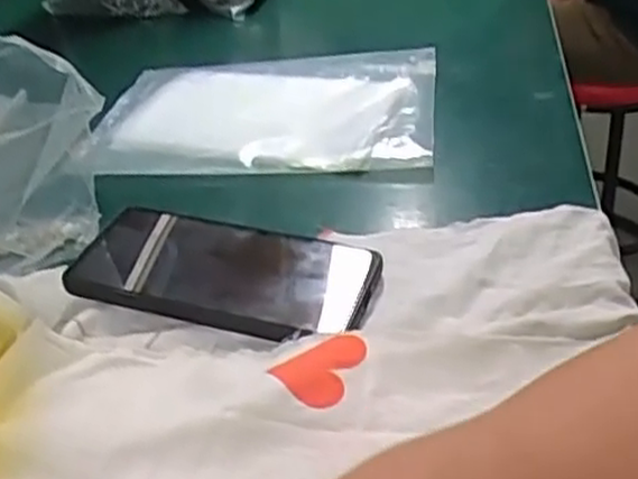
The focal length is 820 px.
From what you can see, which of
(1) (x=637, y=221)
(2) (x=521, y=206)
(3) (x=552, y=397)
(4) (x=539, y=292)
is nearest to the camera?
(3) (x=552, y=397)

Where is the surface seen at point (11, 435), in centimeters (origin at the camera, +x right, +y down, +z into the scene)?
(-13.8, 8.8, 36.5)

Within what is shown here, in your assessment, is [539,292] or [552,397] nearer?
[552,397]

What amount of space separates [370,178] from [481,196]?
75 mm

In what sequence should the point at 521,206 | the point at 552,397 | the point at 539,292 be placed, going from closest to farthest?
the point at 552,397 → the point at 539,292 → the point at 521,206

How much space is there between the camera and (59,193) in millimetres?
481

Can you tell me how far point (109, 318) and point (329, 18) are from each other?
0.670 metres

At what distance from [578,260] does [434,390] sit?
127 millimetres

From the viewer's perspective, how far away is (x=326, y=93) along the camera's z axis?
0.641 metres

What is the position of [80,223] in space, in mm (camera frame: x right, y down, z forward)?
(-145, -10, 496)

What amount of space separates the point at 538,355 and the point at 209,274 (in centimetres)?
17.4

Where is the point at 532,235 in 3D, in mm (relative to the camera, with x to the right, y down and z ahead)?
(121, -3, 471)

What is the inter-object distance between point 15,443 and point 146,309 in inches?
3.84

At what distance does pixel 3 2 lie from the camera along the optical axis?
99.9cm

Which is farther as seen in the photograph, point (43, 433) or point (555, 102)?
point (555, 102)

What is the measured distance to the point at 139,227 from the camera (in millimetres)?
478

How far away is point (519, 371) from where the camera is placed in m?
0.382

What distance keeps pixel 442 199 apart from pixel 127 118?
270 millimetres

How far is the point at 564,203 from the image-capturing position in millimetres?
490

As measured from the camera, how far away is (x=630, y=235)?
1.714 m

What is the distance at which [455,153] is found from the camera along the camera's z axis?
0.569m

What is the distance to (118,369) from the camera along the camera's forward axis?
0.400 metres

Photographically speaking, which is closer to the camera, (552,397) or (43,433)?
(552,397)
